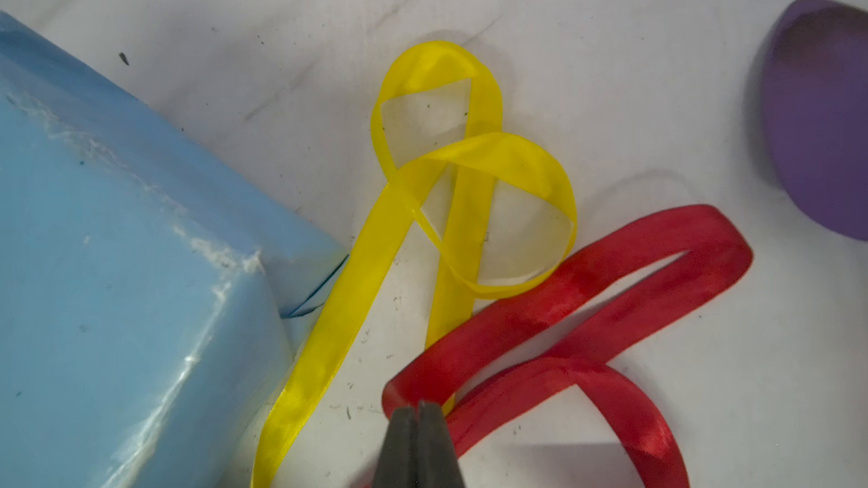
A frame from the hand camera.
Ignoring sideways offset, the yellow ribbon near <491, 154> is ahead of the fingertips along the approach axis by 97 millimetres.
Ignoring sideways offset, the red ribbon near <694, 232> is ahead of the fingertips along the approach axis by 77 millimetres.
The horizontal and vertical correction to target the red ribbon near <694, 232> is 118 millimetres right and 11 millimetres up.
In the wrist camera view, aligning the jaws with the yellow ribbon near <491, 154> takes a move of 34 millimetres right and 36 millimetres up.
